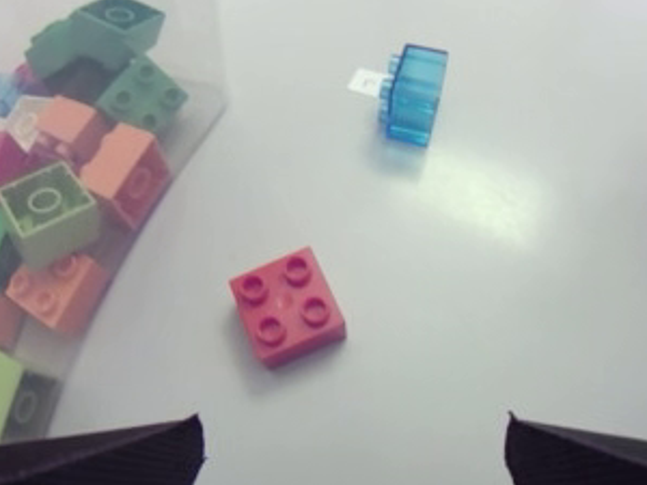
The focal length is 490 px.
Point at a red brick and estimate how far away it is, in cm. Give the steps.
Location: (290, 309)
Opposite edges: (268, 264), (306, 353)
Size in the image = sqrt((306 - 268)**2 + (353 - 264)**2) = 97 px
Physical size ~ 3.3 cm
Depth = focal length * physical size / size in the image = 490 * 3.3 / 97 = 16.7 cm
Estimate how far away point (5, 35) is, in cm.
7.7
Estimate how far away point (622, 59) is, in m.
0.228
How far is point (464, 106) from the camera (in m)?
0.213
